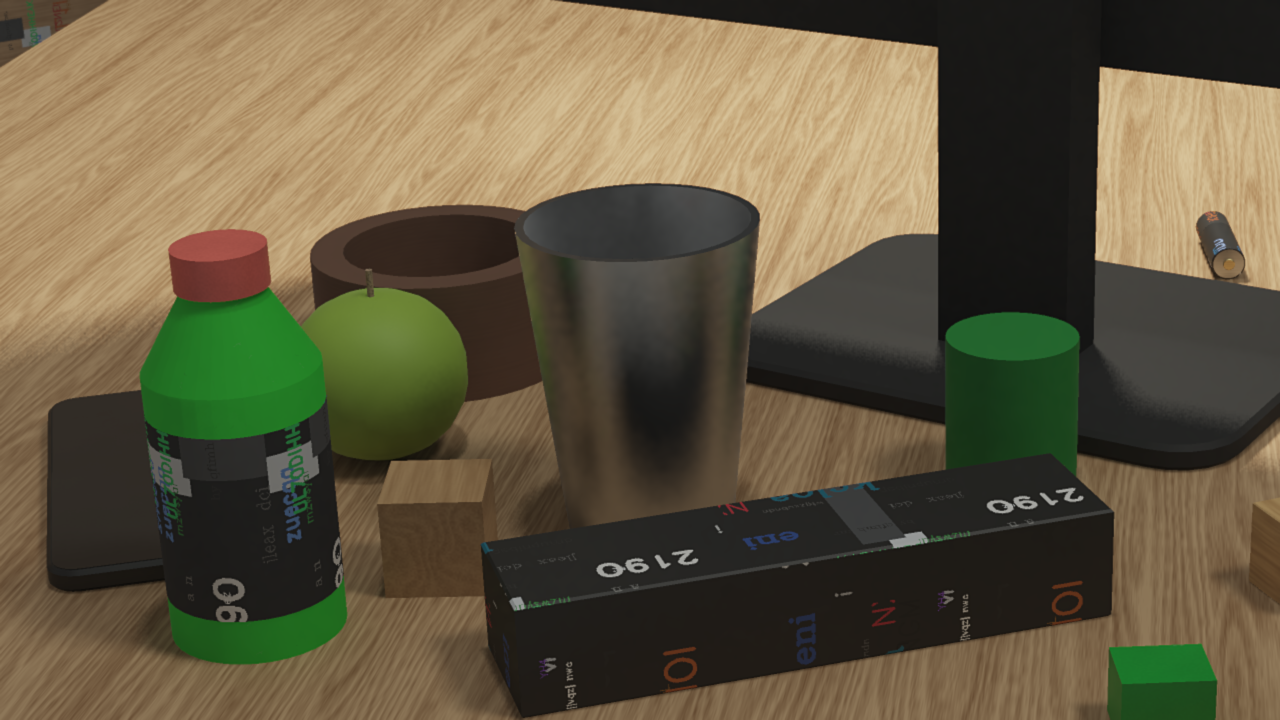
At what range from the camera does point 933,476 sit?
0.811m

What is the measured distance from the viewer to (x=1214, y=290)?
3.391 feet

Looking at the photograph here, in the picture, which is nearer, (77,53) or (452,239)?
(452,239)

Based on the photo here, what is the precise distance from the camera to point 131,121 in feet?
4.522

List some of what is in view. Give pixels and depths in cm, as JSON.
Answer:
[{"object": "cylinder", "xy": [1011, 389], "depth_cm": 85.5}, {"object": "bottle", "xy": [241, 461], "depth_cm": 76.7}]

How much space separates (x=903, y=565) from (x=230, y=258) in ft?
0.733

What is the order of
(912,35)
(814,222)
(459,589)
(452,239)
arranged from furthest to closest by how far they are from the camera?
1. (814,222)
2. (452,239)
3. (912,35)
4. (459,589)

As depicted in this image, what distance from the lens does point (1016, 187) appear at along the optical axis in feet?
3.126

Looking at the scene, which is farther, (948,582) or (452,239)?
(452,239)

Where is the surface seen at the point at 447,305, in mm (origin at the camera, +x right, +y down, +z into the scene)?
(-74, -21, 969)

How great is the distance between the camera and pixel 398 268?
1051mm

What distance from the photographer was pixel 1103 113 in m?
1.310

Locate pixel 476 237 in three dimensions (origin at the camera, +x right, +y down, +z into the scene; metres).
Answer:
(-0.068, -0.051, 1.050)

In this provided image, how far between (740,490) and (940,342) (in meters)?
0.138

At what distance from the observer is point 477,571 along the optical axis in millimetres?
825

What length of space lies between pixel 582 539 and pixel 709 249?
0.102 metres

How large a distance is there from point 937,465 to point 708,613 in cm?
17.9

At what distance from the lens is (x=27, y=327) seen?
108.4cm
